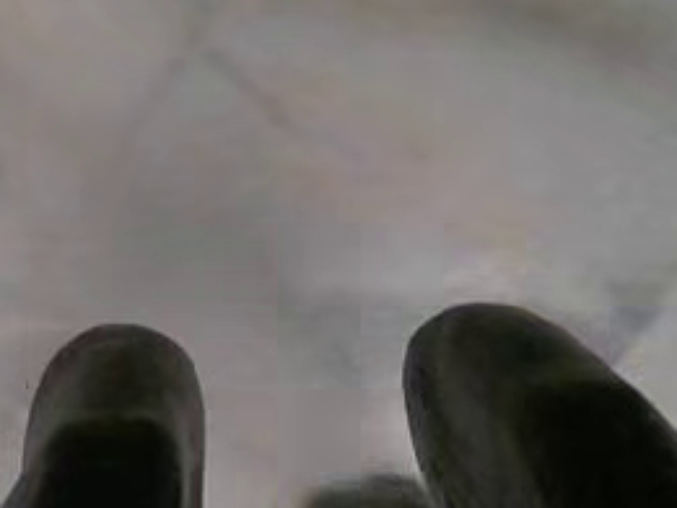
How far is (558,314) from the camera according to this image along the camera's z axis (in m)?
0.630

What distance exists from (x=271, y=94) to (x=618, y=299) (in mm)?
236

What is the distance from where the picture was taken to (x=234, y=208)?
635mm

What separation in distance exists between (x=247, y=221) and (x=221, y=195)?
22 millimetres

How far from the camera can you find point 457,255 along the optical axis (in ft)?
2.074

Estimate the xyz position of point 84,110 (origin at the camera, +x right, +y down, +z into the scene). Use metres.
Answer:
(-0.158, -0.089, 0.645)

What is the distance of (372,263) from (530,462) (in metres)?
0.558

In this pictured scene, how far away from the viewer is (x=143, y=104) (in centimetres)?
64.4

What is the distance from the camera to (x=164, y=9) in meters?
0.652

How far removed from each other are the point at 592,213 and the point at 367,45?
0.541ft

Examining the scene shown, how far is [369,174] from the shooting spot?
0.637 metres

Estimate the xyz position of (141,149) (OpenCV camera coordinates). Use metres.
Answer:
(-0.121, -0.064, 0.641)

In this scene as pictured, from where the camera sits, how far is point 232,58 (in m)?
0.647

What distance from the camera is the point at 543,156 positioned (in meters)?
0.640
